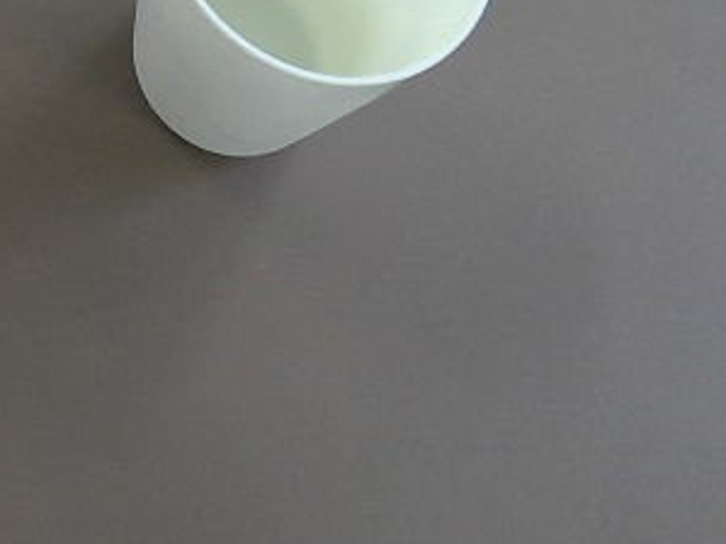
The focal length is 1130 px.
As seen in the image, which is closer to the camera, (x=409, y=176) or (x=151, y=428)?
(x=151, y=428)

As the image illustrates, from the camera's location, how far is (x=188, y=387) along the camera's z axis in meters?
0.30

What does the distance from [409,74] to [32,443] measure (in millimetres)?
131

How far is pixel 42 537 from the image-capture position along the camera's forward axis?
0.900 feet

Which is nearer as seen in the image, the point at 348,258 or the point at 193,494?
the point at 193,494

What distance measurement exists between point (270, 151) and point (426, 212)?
0.161 feet

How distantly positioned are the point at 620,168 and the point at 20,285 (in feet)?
0.61

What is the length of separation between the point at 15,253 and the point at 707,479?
0.21 meters

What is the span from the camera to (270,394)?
0.30 metres

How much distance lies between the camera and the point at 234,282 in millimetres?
308

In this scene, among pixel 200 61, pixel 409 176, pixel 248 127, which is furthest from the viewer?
pixel 409 176

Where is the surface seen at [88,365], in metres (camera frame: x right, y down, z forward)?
(-0.071, 0.024, 0.288)

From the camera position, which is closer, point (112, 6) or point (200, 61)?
point (200, 61)

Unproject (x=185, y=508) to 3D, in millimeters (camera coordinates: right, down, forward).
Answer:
(-46, 62, 290)

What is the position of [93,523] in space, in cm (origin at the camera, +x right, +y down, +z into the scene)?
(-6.9, 6.4, 28.0)

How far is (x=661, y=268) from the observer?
1.182 ft

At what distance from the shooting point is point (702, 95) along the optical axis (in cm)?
38.0

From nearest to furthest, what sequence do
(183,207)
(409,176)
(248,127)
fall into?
(248,127) < (183,207) < (409,176)

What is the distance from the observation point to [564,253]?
349 millimetres

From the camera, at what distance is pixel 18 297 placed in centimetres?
28.5

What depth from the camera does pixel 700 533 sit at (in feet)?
1.14

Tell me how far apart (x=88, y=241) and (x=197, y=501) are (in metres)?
0.07

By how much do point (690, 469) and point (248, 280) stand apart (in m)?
0.15
